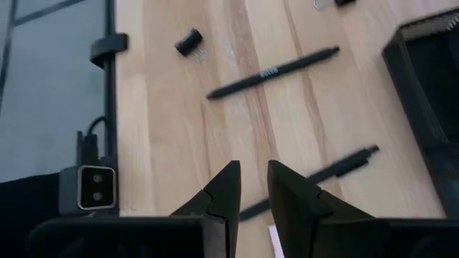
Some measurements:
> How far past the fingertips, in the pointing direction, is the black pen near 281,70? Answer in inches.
5.9in
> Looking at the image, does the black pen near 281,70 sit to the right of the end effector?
yes
